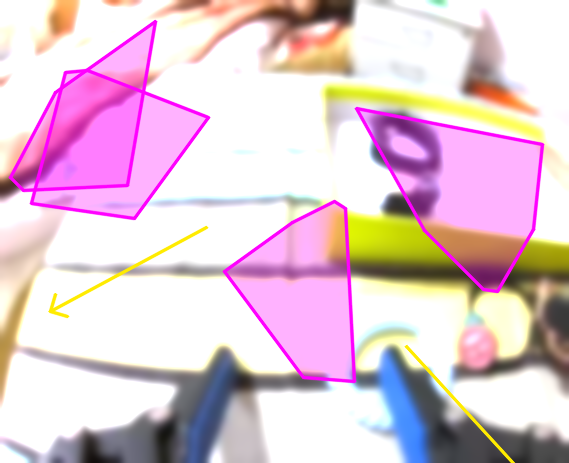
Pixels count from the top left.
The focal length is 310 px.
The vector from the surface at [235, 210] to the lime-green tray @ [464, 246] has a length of 0.124 metres.
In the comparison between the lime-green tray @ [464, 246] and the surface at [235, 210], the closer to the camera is the lime-green tray @ [464, 246].
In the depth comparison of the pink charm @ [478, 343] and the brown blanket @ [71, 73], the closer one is the pink charm.
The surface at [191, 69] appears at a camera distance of 0.497 metres.
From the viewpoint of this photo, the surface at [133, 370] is 0.115 metres away.
